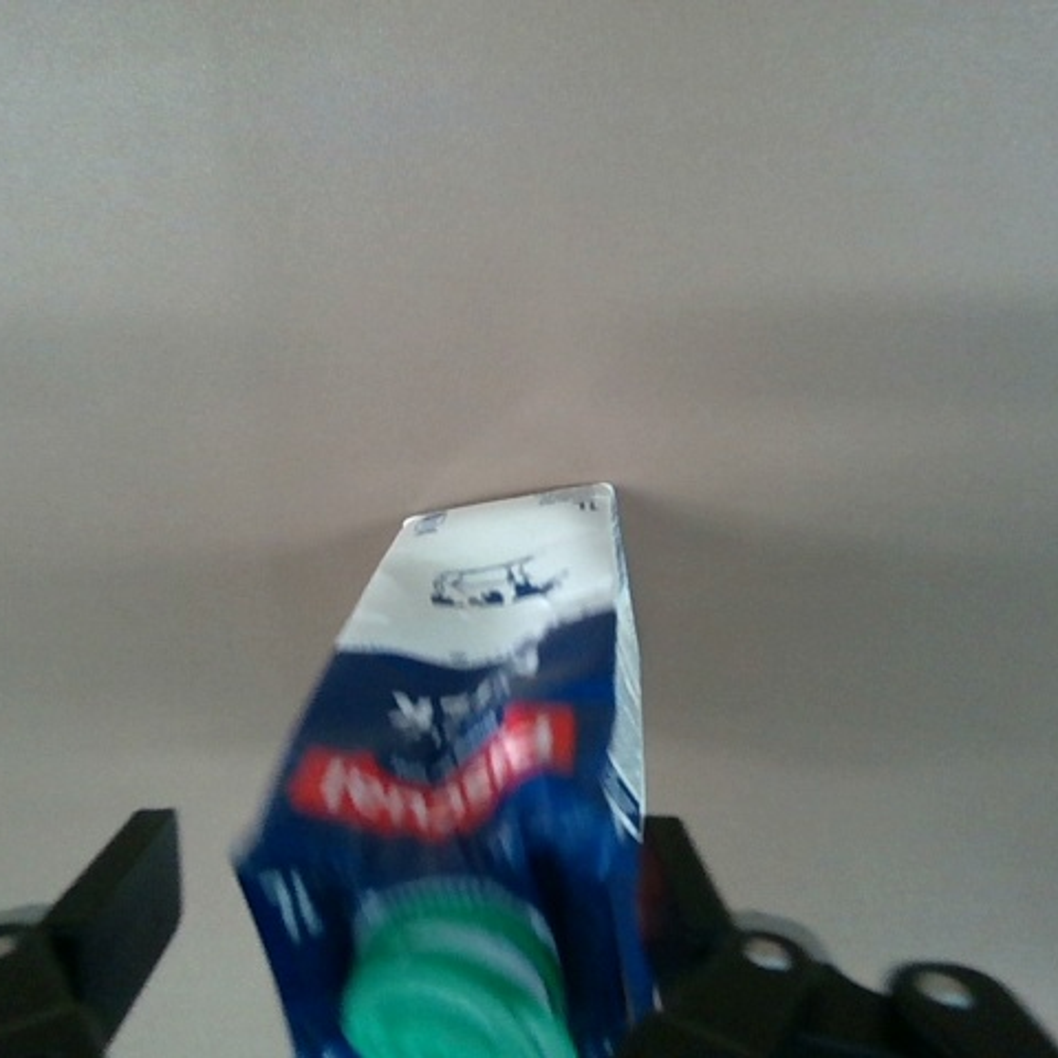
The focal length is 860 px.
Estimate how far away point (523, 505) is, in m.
0.289
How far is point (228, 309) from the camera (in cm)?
28.1
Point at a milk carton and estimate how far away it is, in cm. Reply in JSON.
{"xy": [479, 770], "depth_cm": 16.3}
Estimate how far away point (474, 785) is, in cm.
15.9
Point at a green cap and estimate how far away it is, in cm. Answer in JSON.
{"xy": [455, 979], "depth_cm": 13.1}
